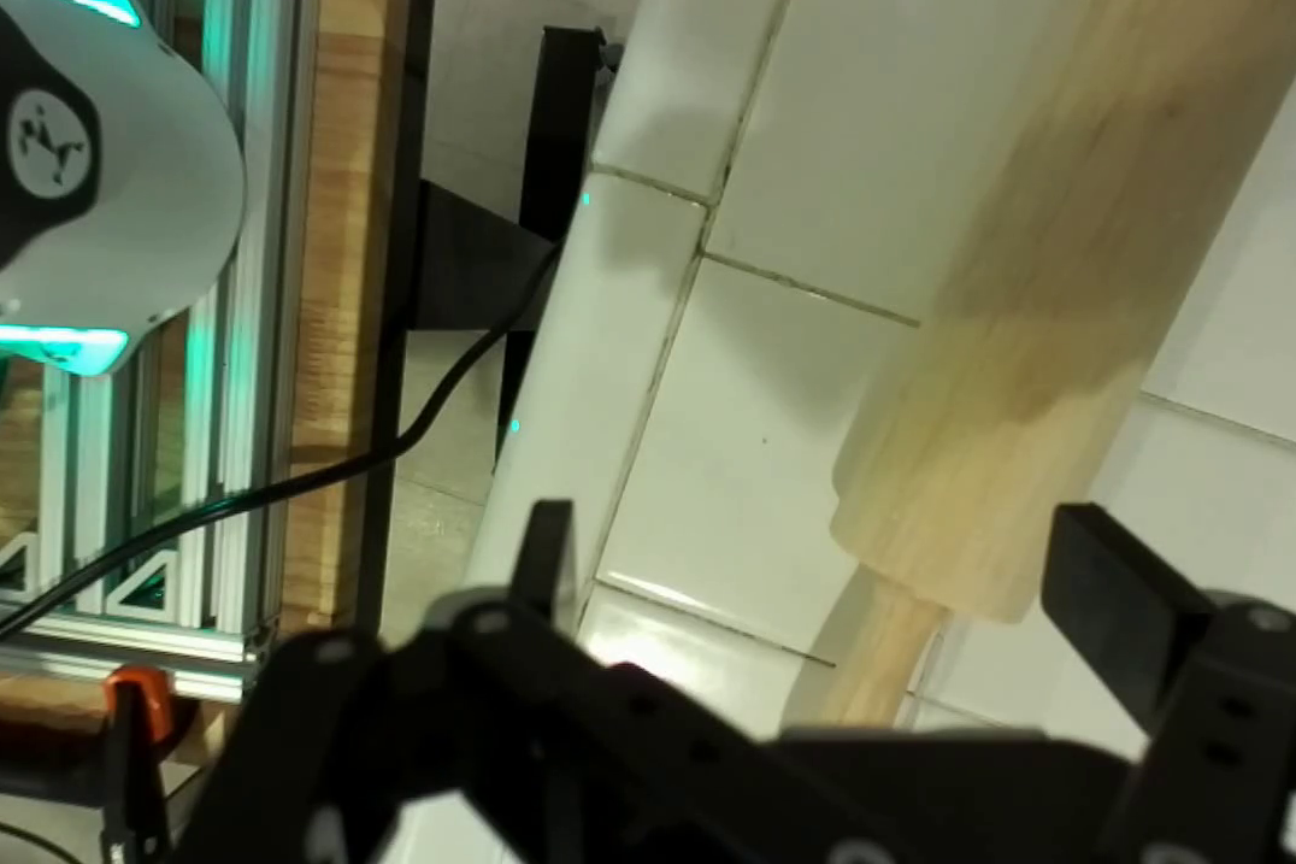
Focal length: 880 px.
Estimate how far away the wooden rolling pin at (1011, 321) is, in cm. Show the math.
True size ≈ 5.3 cm
Edge pixels: (940, 286), (1140, 386)
Apparent size = √((1140 - 940)² + (386 - 286)²) = 224 px
Distance from the camera = focal length × true size / apparent size = 880 × 5.3 / 224 = 20.8 cm
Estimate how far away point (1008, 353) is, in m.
0.21
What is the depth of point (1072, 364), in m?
0.21
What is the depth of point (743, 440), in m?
0.28
